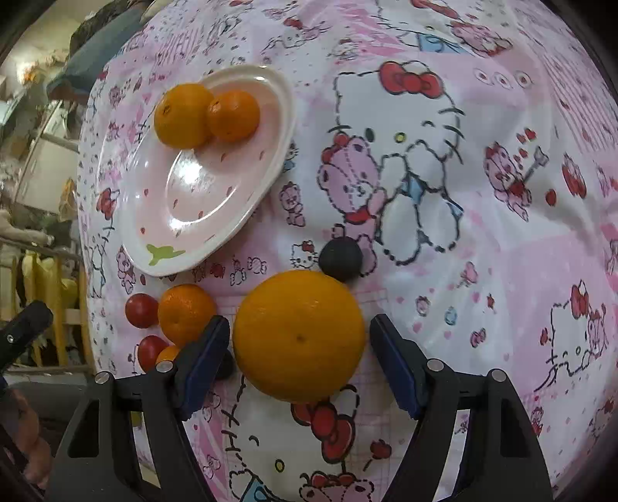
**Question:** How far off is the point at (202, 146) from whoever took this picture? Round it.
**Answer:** Its depth is about 19 centimeters.

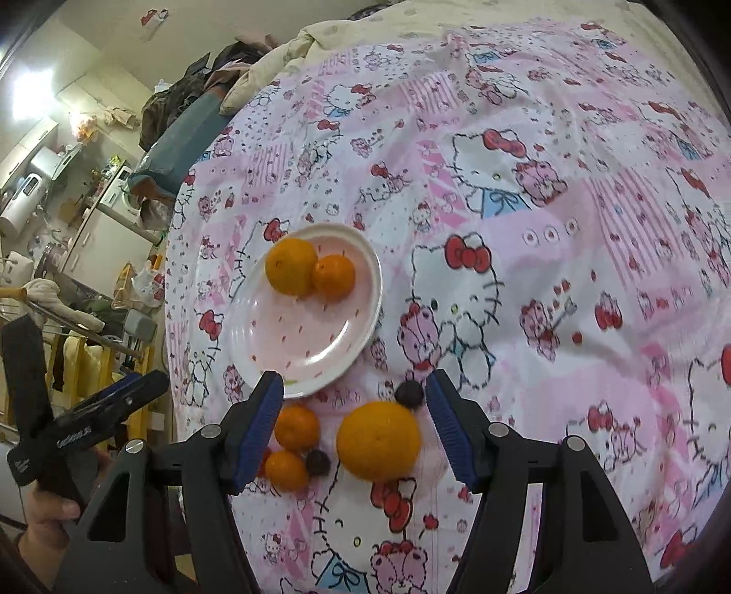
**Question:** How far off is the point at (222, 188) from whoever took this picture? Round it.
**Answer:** Its depth is about 47 centimeters.

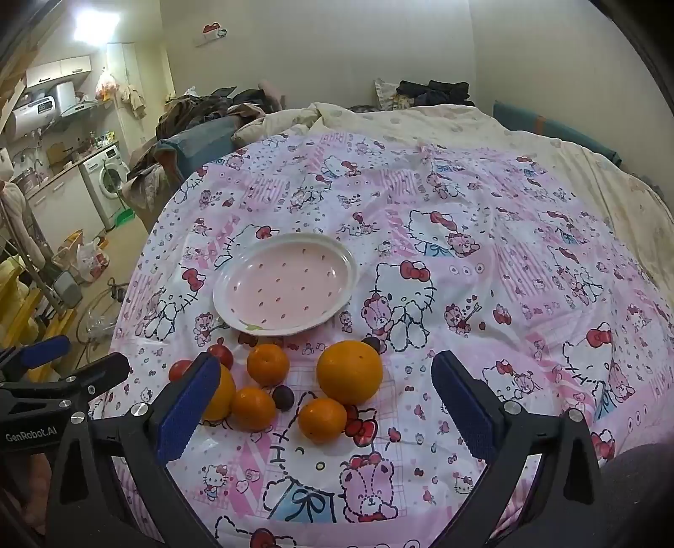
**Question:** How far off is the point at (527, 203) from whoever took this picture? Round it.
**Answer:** Its depth is about 45 centimeters.

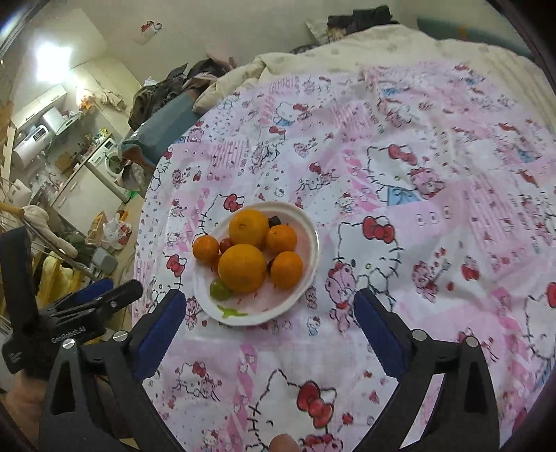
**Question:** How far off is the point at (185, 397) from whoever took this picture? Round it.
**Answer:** Its depth is about 21 centimeters.

